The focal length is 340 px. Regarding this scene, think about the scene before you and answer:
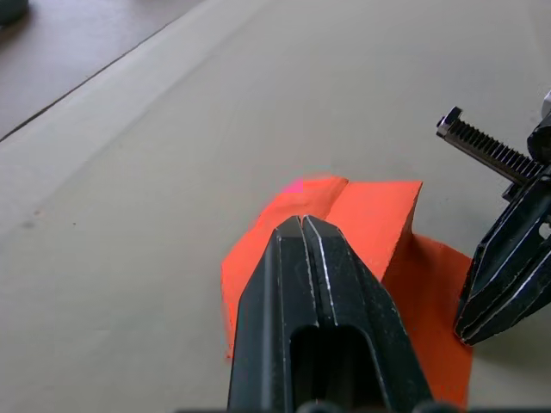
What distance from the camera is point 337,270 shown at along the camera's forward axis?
0.215 ft

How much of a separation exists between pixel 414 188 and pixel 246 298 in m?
0.11

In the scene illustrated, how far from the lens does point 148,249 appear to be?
0.515 ft

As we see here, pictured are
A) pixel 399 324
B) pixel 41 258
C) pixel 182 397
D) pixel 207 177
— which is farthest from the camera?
pixel 207 177

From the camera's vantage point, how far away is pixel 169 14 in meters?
0.33

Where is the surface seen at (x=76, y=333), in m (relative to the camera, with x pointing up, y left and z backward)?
(-0.050, 0.078, -0.131)

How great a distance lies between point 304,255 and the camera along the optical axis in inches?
2.79

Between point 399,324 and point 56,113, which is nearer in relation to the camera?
point 399,324

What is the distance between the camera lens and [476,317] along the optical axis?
5.50 inches

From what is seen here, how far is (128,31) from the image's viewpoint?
0.982 feet

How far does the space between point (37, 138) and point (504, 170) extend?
256 mm

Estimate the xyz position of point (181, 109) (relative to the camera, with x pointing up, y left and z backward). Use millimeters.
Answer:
(65, 64, -229)

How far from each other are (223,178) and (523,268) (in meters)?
0.14

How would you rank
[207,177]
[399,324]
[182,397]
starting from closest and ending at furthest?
1. [399,324]
2. [182,397]
3. [207,177]

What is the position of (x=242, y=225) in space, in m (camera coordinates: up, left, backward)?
(-0.010, 0.016, -0.167)

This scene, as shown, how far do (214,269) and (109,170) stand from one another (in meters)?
0.09

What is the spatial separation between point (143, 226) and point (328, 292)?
5.02 inches

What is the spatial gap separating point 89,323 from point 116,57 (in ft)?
0.73

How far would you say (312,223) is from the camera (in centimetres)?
8.1

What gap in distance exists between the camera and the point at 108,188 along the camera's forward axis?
7.08 inches

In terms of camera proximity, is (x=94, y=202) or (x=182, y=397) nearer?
(x=182, y=397)

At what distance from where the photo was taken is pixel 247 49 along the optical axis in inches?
11.49

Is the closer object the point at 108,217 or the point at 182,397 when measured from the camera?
the point at 182,397
